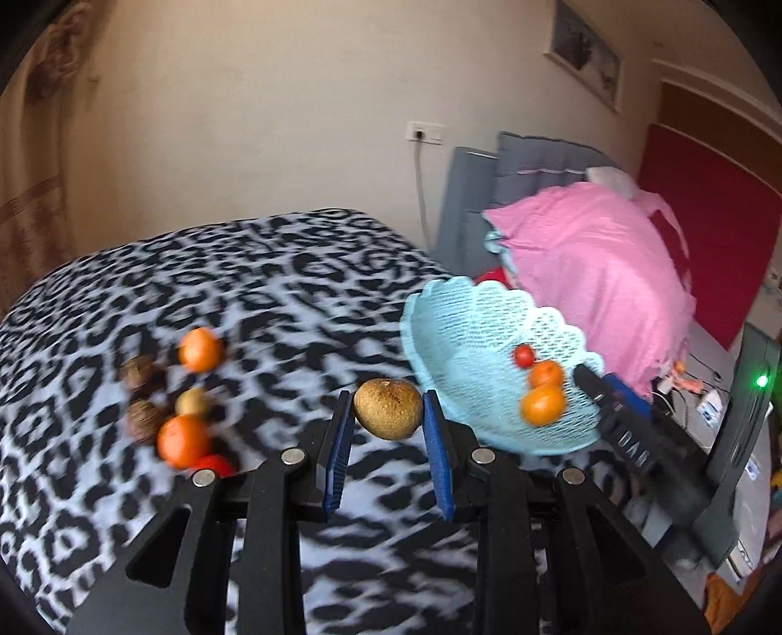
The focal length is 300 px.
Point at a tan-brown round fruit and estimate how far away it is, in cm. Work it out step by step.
Pixel: (389, 406)
Endpoints: (354, 409), (422, 409)
Size in pixels = 422 - 354 = 68 px
Physical size: about 2.6 cm
Depth = focal length * physical size / size in pixels = 300 * 2.6 / 68 = 11.5 cm
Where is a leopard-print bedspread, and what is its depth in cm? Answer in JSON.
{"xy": [305, 296], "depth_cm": 33.6}
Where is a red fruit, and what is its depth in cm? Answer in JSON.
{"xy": [522, 353], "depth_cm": 29.6}
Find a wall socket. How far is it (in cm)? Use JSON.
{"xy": [433, 131], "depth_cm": 113.2}
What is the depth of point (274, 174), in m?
0.97
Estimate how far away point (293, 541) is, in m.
0.05
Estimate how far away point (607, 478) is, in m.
0.19
